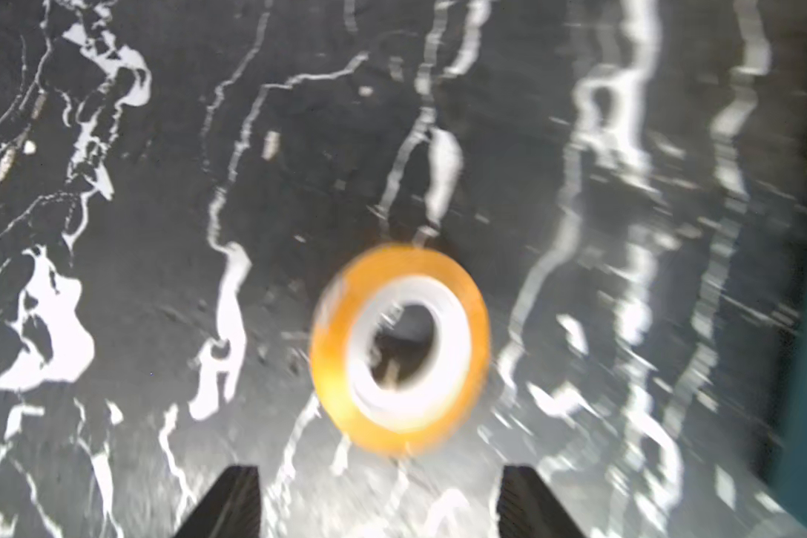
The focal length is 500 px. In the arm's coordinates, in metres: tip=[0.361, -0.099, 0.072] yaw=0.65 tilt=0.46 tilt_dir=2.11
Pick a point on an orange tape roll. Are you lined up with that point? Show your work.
Orange tape roll: pixel (392, 418)
Spot straight below the gripper: (375, 388)
Gap right in the picture ≈ 0.005 m
Gap up in the picture ≈ -0.009 m
Picture right, in the arm's axes = (cos(yaw), sin(yaw)) = (cos(0.65), sin(0.65)) = (0.796, 0.605)
Picture up, in the arm's axes = (-sin(yaw), cos(yaw)) = (-0.605, 0.796)
Move = gap right × picture right + gap up × picture up = 0.005 × (0.796, 0.605) + (-0.009) × (-0.605, 0.796) = (0.009, -0.004) m
Target = tip + move = (0.361, -0.099) + (0.009, -0.004) = (0.370, -0.103) m
Length of the move = √(0.009² + (-0.004)²) = 0.010 m
Lined up (within 0.02 m)? 0.010 < 0.02, so yes
